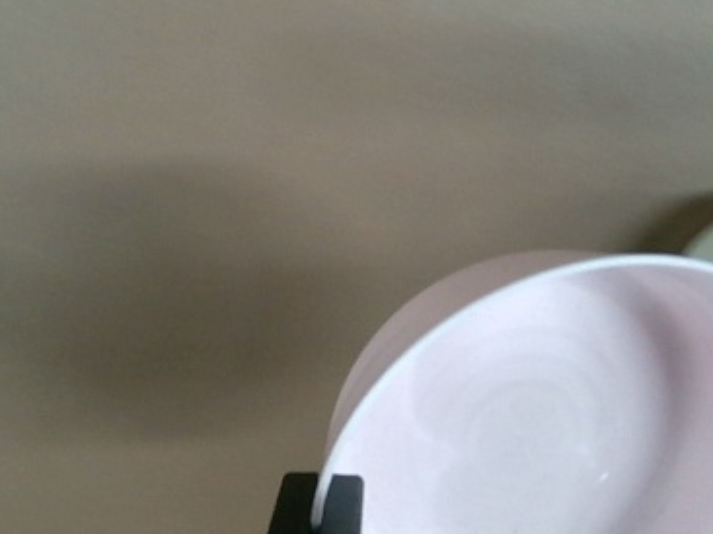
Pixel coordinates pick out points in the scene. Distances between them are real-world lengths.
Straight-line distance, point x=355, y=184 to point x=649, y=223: 14cm.
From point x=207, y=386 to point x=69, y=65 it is 14cm.
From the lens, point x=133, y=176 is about 29cm away.
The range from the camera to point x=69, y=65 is 28cm.
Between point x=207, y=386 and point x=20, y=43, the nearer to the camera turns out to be point x=20, y=43.
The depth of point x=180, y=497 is 34cm.
